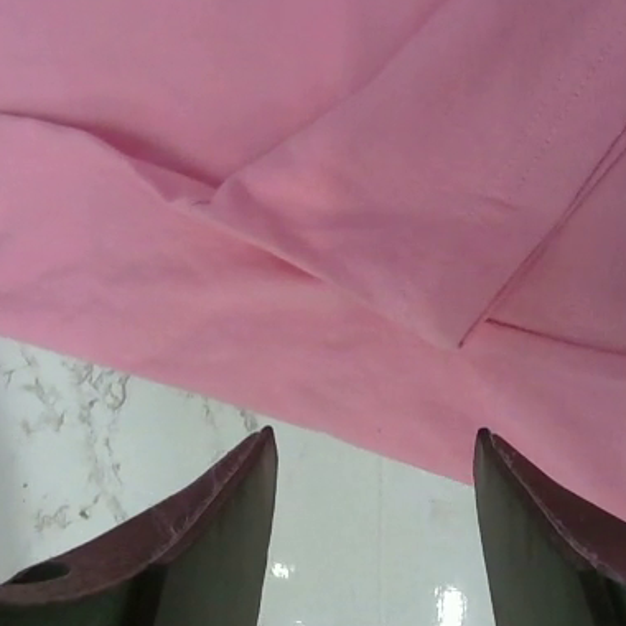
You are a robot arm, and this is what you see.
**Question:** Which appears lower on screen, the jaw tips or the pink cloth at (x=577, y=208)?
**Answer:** the jaw tips

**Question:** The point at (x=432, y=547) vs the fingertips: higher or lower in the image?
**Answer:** lower

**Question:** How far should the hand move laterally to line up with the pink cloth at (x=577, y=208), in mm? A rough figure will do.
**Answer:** 59 to the right

